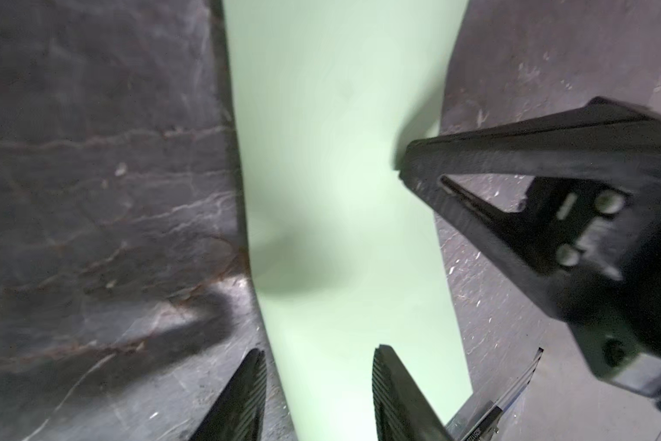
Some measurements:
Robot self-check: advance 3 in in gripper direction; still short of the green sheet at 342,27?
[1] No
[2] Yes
[1]
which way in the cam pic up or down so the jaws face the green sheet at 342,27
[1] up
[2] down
[1]
